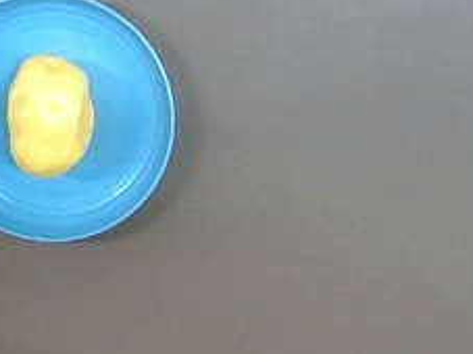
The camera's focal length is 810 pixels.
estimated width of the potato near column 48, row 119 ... 7 centimeters
